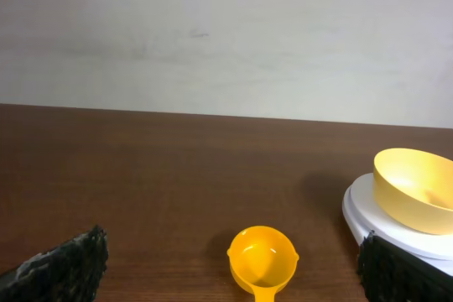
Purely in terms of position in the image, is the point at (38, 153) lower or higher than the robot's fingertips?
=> Higher
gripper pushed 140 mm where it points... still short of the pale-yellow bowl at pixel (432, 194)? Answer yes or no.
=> Yes
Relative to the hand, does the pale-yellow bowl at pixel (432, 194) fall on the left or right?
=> Right
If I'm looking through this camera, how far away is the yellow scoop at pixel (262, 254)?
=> 282 mm
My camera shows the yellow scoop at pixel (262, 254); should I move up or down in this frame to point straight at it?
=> Down
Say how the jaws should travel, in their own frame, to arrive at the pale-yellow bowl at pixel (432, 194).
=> Right 245 mm, down 125 mm, forward 211 mm
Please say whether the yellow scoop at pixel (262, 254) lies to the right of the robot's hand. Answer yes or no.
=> Yes
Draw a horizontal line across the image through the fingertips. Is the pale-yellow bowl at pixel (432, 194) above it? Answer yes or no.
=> Yes
